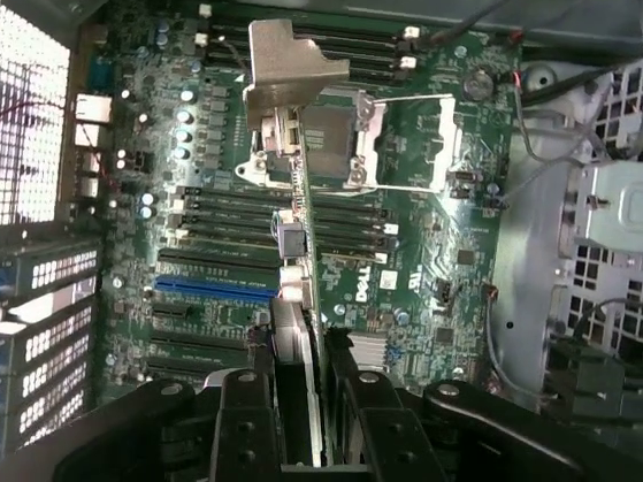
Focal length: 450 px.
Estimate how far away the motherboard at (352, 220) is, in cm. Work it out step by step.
Physical size ≈ 29.5 cm
Opposite edges: (88, 195), (497, 234)
Size in pixels = √((497 − 88)² + (234 − 195)²) = 411 px
Distance from the camera = focal length × physical size ÷ size in pixels = 450 × 29.5 ÷ 411 = 32.3 cm
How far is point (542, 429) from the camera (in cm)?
8.6
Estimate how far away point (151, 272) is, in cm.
33.3
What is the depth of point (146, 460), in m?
0.09
